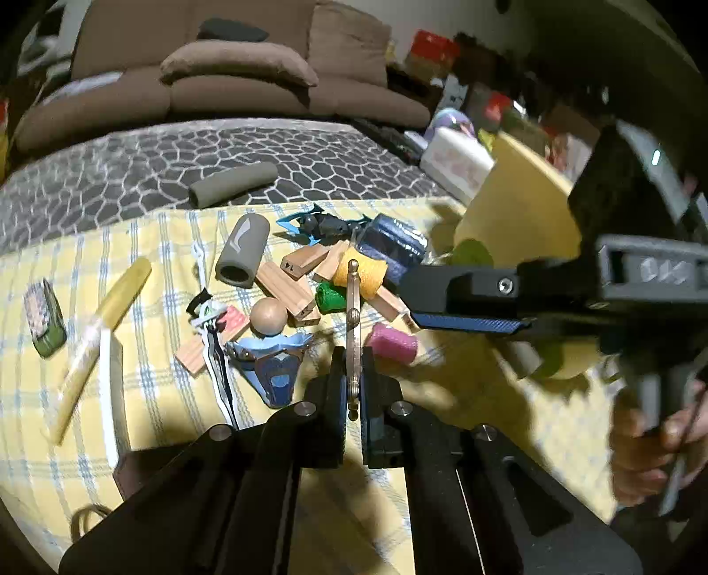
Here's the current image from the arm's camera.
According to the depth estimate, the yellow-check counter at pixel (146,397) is one hundred ten millimetres from the camera.
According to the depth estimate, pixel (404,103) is one thousand one hundred thirty-nine millimetres from the camera.
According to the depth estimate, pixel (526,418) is one hundred eighty-eight millimetres from the camera.
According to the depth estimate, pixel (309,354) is one hundred seventy millimetres from the camera.
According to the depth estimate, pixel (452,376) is one hundred ninety-six millimetres from the camera.
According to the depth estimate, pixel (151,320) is one hundred forty millimetres from the camera.
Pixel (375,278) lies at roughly one hundred seventy-four millimetres from the camera.
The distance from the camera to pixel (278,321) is one hundred sixty-one millimetres.
